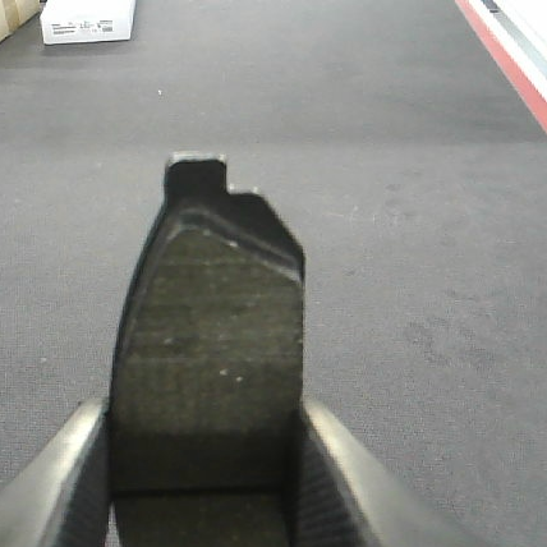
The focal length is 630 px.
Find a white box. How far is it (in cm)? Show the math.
Location: (67, 19)
Edges: (41, 22), (132, 22)
Size in pixels = 132 - 41 = 91 px
True size: about 13.9 cm
Distance = focal length * true size / size in pixels = 630 * 13.9 / 91 = 96.2 cm
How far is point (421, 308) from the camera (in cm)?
47.4
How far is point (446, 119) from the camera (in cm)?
72.5
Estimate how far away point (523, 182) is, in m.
0.611
